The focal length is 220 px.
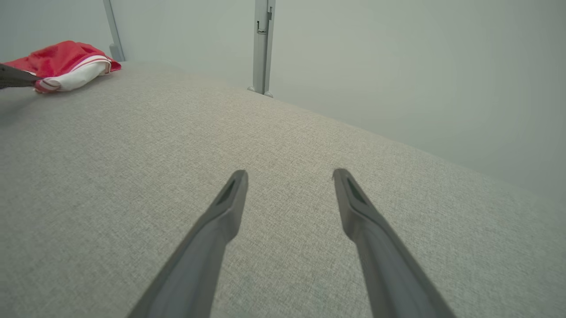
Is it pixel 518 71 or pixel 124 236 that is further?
pixel 518 71

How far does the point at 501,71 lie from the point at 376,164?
0.41 metres

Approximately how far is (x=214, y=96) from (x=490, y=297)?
40.0 centimetres

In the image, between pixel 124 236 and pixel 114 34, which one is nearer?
pixel 124 236

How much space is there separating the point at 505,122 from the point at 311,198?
1.765 ft

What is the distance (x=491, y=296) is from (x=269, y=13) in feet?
2.43

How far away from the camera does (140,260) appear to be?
0.14 m

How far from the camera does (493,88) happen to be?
1.454ft

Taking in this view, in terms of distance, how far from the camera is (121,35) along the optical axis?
1085 millimetres

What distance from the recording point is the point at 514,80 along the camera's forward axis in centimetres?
41.8

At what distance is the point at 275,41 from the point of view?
2.178 ft

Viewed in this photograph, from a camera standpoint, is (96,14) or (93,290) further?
(96,14)

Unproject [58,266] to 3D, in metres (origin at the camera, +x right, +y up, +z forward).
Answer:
(-0.149, -0.072, 0.137)

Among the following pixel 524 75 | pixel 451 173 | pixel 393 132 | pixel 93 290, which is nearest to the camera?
pixel 93 290

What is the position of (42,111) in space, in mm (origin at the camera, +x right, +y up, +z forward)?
(-323, 63, 278)

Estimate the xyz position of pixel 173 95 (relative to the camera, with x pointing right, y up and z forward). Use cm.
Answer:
(-17.4, 10.1, 34.6)

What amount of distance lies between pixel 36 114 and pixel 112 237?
263mm

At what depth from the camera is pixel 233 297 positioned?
13.1 centimetres

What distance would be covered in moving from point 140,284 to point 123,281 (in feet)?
0.04

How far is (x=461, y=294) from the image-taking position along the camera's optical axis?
14.7 centimetres

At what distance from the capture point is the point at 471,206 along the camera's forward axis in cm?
22.4

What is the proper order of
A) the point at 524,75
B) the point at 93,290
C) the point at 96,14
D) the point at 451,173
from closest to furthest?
the point at 93,290 → the point at 451,173 → the point at 524,75 → the point at 96,14

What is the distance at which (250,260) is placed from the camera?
14.8cm
